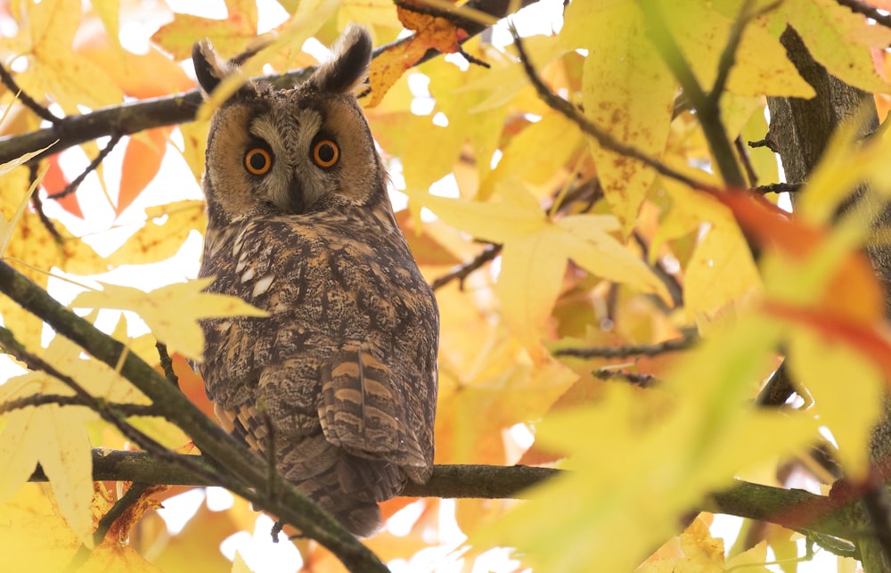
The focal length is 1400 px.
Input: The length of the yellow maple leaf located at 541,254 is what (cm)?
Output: 18
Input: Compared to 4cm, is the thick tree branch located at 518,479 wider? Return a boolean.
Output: false
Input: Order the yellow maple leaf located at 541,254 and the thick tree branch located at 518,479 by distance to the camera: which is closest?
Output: yellow maple leaf
